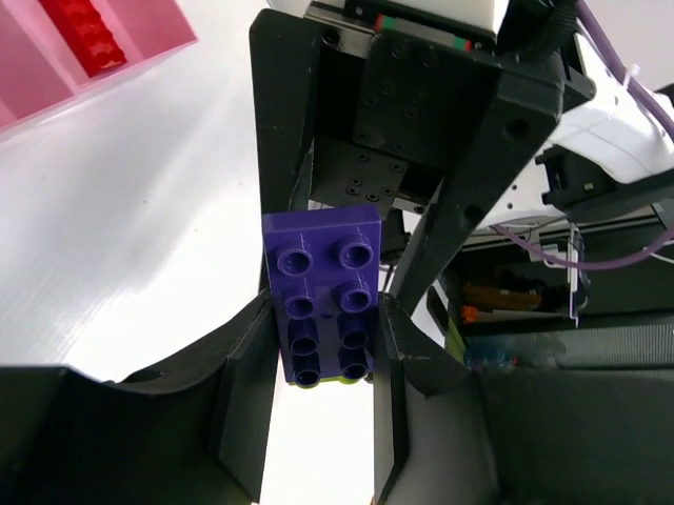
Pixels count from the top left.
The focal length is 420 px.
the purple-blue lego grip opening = 31 mm
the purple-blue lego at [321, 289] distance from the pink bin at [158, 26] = 378 mm
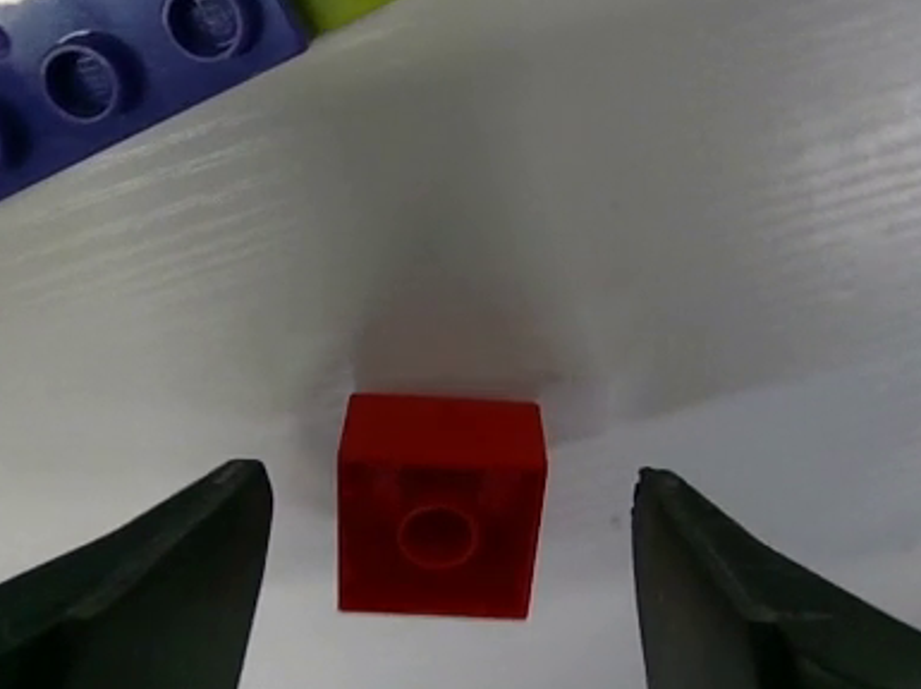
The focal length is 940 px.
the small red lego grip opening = 31 mm
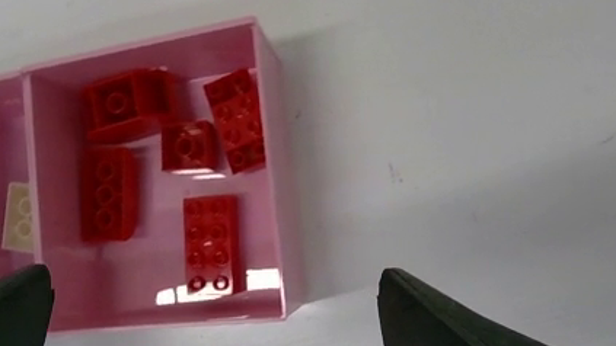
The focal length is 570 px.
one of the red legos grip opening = 36 mm
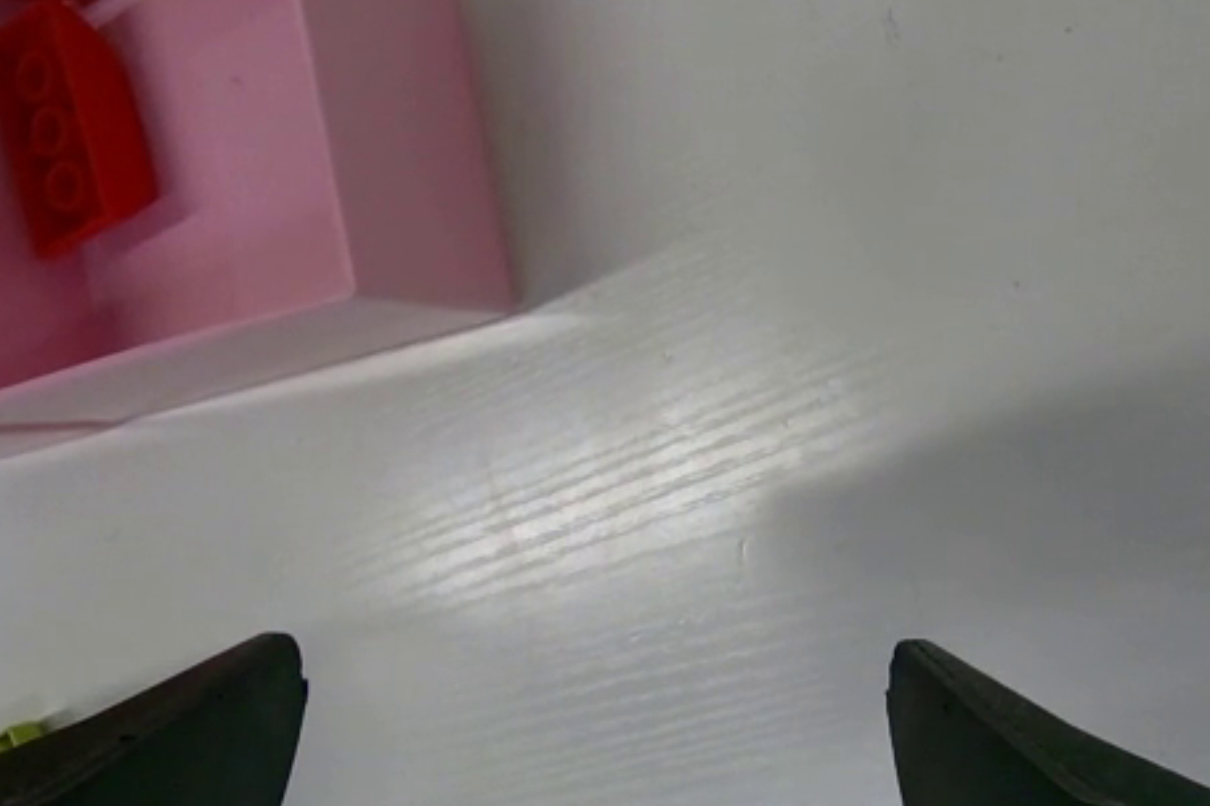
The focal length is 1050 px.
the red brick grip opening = 42 mm
